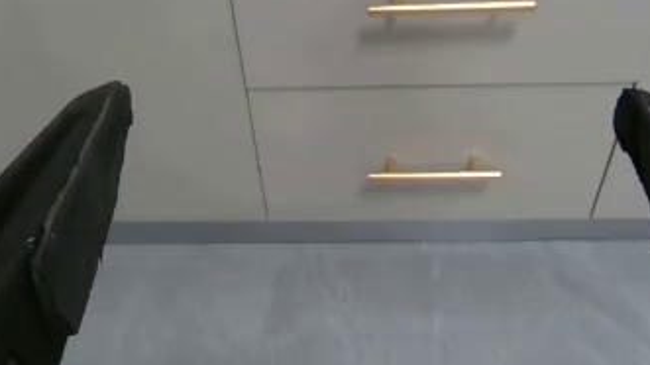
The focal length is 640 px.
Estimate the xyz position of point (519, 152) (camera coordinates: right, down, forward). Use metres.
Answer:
(0.233, -0.037, 0.764)

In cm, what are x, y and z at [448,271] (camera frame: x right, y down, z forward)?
(16.7, 12.0, 88.0)

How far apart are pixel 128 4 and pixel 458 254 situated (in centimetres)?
54.5

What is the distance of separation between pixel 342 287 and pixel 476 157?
25.5 cm

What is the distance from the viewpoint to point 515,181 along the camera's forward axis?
80.2 centimetres

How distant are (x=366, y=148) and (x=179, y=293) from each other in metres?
0.33

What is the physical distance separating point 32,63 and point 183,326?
384 millimetres

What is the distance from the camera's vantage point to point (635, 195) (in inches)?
32.37

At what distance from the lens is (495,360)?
31.76 inches

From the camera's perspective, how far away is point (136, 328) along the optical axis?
2.796 feet

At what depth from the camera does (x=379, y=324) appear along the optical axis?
84.1 centimetres

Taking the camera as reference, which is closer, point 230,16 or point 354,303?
point 230,16

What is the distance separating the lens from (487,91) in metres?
0.69

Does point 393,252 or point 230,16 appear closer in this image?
point 230,16

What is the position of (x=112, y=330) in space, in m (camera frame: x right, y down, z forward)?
(-0.275, 0.191, 0.851)

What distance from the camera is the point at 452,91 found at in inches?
27.32

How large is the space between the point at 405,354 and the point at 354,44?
399 millimetres

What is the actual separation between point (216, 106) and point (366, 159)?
0.19 metres

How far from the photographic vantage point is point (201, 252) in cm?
91.9

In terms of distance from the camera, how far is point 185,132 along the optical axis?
738 mm
